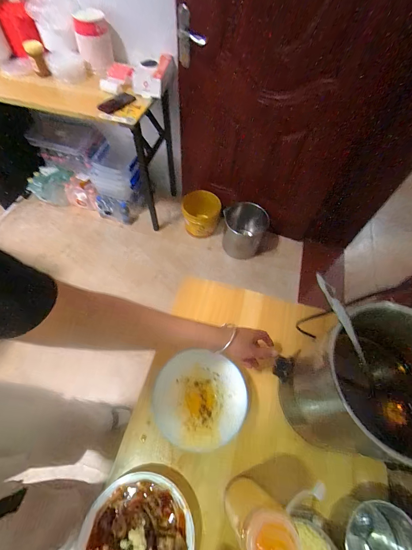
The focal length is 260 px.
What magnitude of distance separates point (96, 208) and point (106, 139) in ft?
1.533

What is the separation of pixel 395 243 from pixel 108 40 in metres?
1.935

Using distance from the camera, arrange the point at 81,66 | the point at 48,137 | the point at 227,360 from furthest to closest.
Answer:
the point at 48,137, the point at 81,66, the point at 227,360

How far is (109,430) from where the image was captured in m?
1.016

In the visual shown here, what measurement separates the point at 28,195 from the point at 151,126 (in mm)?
1021

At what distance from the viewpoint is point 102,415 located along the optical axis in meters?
1.049

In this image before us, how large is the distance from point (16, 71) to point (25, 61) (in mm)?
67

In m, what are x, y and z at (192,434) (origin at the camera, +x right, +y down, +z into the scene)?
(-0.025, 0.286, 0.464)

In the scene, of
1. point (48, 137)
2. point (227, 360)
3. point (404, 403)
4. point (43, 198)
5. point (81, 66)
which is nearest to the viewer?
point (404, 403)

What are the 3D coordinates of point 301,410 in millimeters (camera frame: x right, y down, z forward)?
(167, 238, 454)

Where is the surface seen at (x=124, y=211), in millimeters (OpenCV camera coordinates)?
(-503, -392, 1590)

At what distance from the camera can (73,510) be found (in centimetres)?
73.3

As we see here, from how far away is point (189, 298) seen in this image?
2.223 ft

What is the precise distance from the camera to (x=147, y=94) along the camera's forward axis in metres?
1.126

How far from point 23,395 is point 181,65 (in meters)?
1.422

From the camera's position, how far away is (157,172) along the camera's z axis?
4.900ft

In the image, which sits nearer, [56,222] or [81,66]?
[81,66]

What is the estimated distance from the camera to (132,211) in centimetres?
159.9

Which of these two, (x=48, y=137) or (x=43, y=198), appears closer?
(x=48, y=137)

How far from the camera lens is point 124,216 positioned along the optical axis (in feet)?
5.298

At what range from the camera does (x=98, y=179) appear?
4.908 feet

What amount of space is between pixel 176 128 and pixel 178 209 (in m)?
0.447

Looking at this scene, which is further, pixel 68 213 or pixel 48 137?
pixel 68 213
